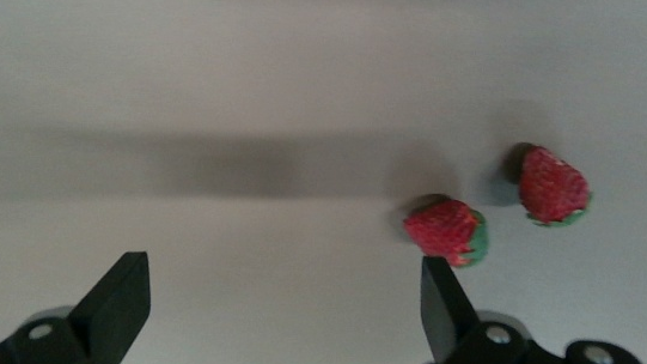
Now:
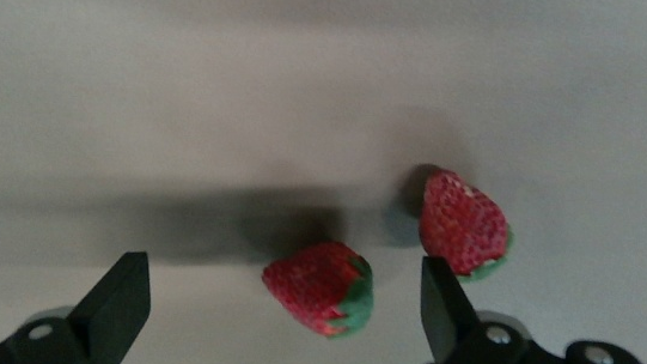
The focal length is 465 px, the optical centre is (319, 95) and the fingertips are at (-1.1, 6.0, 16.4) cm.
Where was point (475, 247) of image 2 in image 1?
[567, 200]
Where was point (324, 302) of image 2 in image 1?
[456, 241]
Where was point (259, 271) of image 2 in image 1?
[397, 223]
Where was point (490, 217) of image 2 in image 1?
[576, 180]
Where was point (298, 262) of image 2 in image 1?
[433, 214]
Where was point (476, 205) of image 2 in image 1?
[566, 171]
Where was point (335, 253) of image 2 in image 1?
[460, 208]
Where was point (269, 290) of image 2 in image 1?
[411, 234]
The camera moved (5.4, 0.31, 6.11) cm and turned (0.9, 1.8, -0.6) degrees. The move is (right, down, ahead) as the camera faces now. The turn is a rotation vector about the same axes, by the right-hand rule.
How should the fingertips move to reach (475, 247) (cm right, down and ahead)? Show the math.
In image 1: (567, 200)
Lens distortion: small
With the camera's turn undone = (567, 200) rotated by (-0.9, -1.8, 0.6) degrees = (548, 208)
Parallax in x = 548 - 475 = 73 px
Pixels from centre = 548 - 319 = 229 px
Depth = (focal length * move right - pixels from centre * move ahead) / parallax = (465 * 5.4 - 229 * 6.11) / 73 = (2511 - 1399.19) / 73 = 1111.81 / 73 = 15.2 cm
Right of the camera = (x - centre x) * depth / focal length = (475 - 319) * 15.2 / 465 = 5.1 cm
Down from the camera = (y - centre y) * depth / focal length = (247 - 95) * 15.2 / 465 = 5.0 cm
Offset = (right, down, depth) - fingertips = (5.1, 5.0, 15.2) - (-1.1, 6.0, 16.4) = (6.2, -1.0, -1.2) cm
Would closing now pinch that exact spot? no
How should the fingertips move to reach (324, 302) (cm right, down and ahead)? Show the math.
In image 1: (456, 241)
Lens distortion: small
With the camera's turn undone = (456, 241) rotated by (-0.9, -1.8, 0.6) degrees = (439, 249)
Parallax in x = 439 - 324 = 115 px
Pixels from centre = 439 - 319 = 120 px
Depth = (focal length * move right - pixels from centre * move ahead) / parallax = (465 * 5.4 - 120 * 6.11) / 115 = (2511 - 733.2) / 115 = 1777.8 / 115 = 15.5 cm
Right of the camera = (x - centre x) * depth / focal length = (324 - 319) * 15.5 / 465 = 0.2 cm
Down from the camera = (y - centre y) * depth / focal length = (302 - 95) * 15.5 / 465 = 6.9 cm
Offset = (right, down, depth) - fingertips = (0.2, 6.9, 15.5) - (-1.1, 6.0, 16.4) = (1.3, 0.9, -0.9) cm
Would closing now pinch that exact spot? yes
